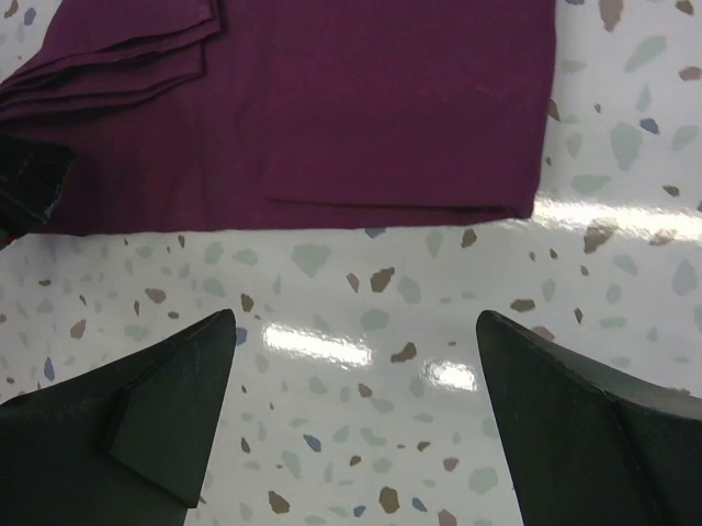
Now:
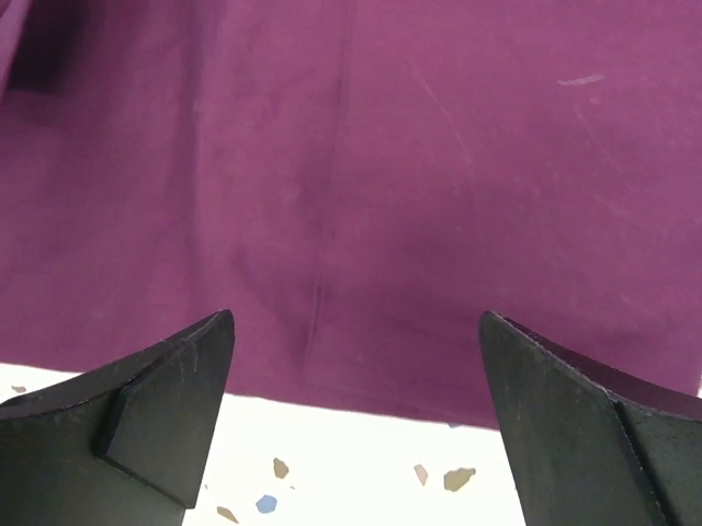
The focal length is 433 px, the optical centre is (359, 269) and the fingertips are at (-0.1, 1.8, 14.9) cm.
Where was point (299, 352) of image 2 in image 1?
[257, 178]
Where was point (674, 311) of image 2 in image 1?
[516, 92]
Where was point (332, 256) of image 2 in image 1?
[274, 99]
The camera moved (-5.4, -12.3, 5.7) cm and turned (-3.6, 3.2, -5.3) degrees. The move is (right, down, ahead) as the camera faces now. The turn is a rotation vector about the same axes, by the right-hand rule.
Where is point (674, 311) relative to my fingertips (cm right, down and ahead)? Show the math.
In image 1: (516, 92)
Lens distortion: small
Corrected for the turn = (516, 92) rotated by (3.6, -3.2, 5.3) degrees = (510, 78)
Disparity in y = 78 − 311 = -233 px
Pixels from centre = 78 − 269 = -191 px
Depth = (focal length × move down − pixels from centre × move ahead) / disparity = (433 × (-12.3) − (-191) × 5.7) / (-233) = (-5325.9 − (-1088.7)) / (-233) = -4237.2 / (-233) = 18.2 cm
Right of the camera ≈ 13.4 cm
Down from the camera ≈ 1.8 cm
From the fingertips = (right, down, depth) − fingertips = (13.4, 1.8, 18.2) − (-0.1, 1.8, 14.9) = (13.5, 0.0, 3.3) cm
Is that point where the fingertips would close? no
